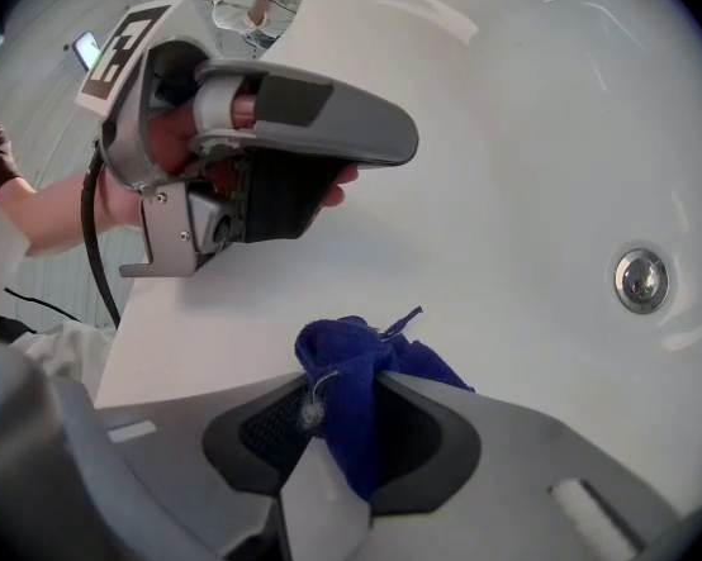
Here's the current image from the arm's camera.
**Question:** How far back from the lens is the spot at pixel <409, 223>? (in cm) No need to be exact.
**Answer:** 21 centimetres

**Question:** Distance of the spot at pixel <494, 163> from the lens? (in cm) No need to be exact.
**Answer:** 26 centimetres

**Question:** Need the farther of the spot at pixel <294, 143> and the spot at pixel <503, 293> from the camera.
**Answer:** The spot at pixel <503, 293>

